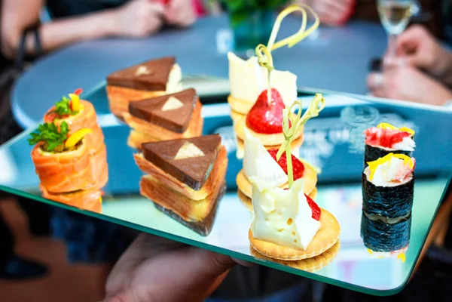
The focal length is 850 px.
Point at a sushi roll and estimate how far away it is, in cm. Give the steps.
Location: (389, 186)
Opposite edges: (380, 215), (398, 154)
Span in pixels = sqrt((398 - 380)**2 + (215 - 154)**2) = 64 px
True span ~ 3.5 cm
Depth = focal length * true span / span in pixels = 850 * 3.5 / 64 = 46.5 cm
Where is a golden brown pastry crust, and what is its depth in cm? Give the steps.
Location: (313, 248)
Opposite edges: (259, 253), (340, 232)
Span in pixels = sqrt((340 - 259)**2 + (253 - 232)**2) = 84 px
True span ~ 4.4 cm
Depth = focal length * true span / span in pixels = 850 * 4.4 / 84 = 44.5 cm
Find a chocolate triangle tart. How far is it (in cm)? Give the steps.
Location: (185, 158)
Opposite edges: (143, 155), (215, 159)
Span in pixels = sqrt((215 - 143)**2 + (159 - 155)**2) = 72 px
True span ~ 4.4 cm
Depth = focal length * true span / span in pixels = 850 * 4.4 / 72 = 51.9 cm
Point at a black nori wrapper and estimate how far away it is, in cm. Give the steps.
Location: (387, 198)
Opposite edges: (362, 197), (412, 200)
Span in pixels = sqrt((412 - 362)**2 + (200 - 197)**2) = 50 px
True span ~ 2.7 cm
Depth = focal length * true span / span in pixels = 850 * 2.7 / 50 = 45.9 cm
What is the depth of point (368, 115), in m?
0.582
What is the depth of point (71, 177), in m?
0.521
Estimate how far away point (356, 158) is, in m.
0.535
